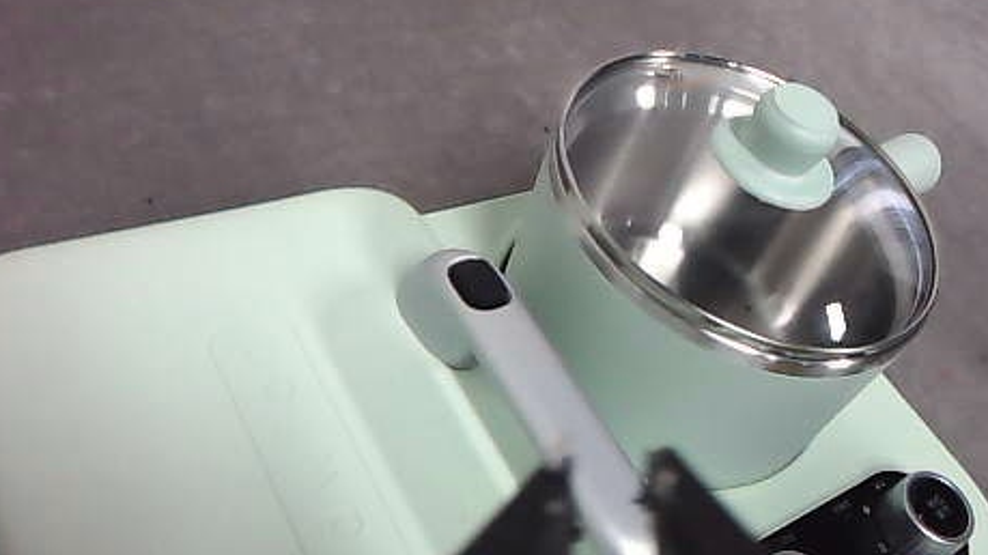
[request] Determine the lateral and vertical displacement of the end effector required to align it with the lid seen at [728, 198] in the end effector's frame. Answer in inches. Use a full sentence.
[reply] The alignment correction needed for the lid seen at [728, 198] in the tool frame is 1.6 in to the right and 1.4 in down.
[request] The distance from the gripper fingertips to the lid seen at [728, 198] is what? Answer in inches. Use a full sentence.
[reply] The Euclidean distance from the gripper fingertips to the lid seen at [728, 198] is 9.4 in.
